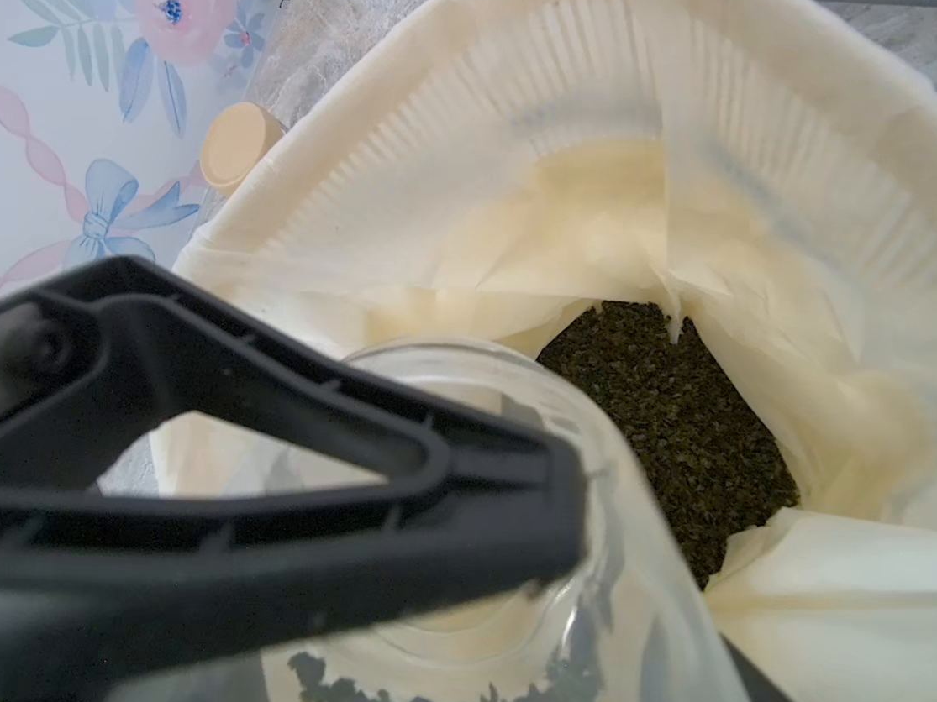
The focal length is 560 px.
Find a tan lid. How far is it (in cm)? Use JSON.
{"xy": [248, 130], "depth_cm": 50.9}
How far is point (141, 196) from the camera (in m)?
0.697
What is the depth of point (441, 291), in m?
0.310
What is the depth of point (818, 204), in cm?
18.6
